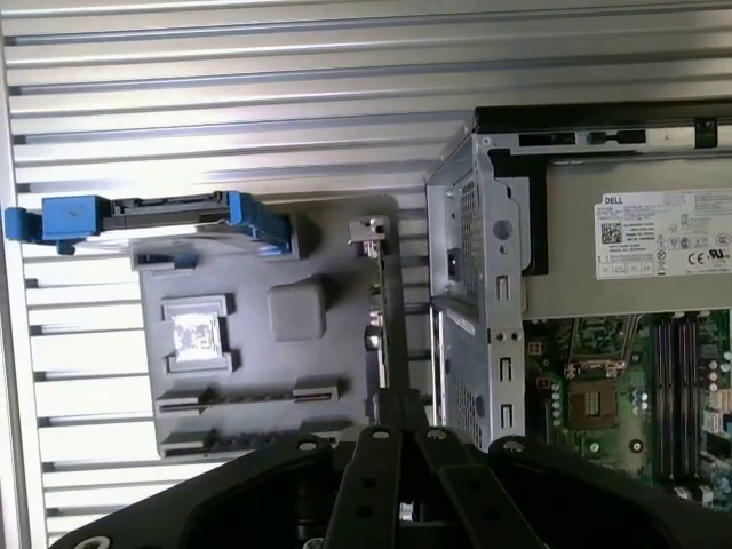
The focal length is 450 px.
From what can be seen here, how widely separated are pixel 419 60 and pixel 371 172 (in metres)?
0.100

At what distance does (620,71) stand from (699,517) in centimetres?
39.2

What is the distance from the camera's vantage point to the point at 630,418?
14.76 inches

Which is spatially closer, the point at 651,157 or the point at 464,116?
the point at 651,157

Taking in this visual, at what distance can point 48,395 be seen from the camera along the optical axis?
380 millimetres

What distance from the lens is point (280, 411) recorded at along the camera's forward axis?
0.373m

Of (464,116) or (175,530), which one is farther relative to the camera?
(464,116)

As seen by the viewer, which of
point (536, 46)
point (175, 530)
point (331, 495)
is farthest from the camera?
point (536, 46)

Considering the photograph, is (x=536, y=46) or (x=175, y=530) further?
(x=536, y=46)

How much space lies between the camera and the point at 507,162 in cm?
20.8

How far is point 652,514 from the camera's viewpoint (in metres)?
0.081

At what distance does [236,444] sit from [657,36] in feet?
1.587

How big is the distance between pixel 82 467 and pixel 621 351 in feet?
1.528

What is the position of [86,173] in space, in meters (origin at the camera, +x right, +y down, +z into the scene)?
(-0.234, -0.089, 0.373)

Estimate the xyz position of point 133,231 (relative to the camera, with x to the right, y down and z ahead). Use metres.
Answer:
(-0.116, -0.024, 0.223)

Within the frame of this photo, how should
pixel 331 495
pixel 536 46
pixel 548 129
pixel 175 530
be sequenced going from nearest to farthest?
pixel 175 530 → pixel 331 495 → pixel 548 129 → pixel 536 46

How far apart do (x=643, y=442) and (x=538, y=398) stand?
0.100m

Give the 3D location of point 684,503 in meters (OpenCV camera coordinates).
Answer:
(0.060, 0.042, 0.084)

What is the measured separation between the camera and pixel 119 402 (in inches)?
15.00

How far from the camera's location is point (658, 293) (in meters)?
0.225

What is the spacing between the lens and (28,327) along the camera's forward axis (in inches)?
14.86

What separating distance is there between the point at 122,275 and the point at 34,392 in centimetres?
12.7

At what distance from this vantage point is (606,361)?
36.6cm
